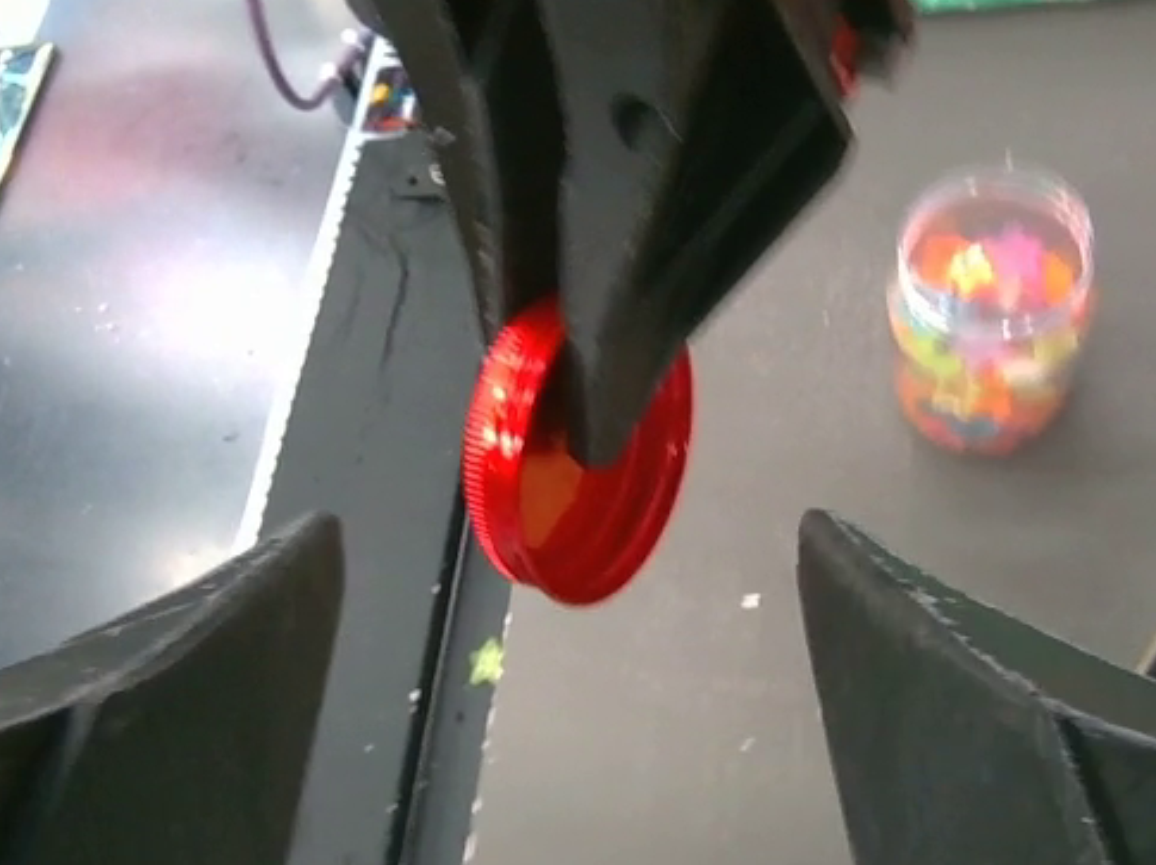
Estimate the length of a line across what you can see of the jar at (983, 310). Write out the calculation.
True size ≈ 7.4 cm
Opposite edges: (890, 310), (1090, 310)
Size in pixels = 1090 - 890 = 200 px
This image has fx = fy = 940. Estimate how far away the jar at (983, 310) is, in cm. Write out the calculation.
Distance from the camera = focal length · true size / size in pixels = 940 · 7.4 / 200 = 34.8 cm
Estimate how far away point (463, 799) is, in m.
0.447
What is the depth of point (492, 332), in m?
0.173
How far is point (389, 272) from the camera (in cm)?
55.0
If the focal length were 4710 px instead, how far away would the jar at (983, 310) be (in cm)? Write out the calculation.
Distance from the camera = focal length · true size / size in pixels = 4710 · 7.4 / 200 = 174.3 cm
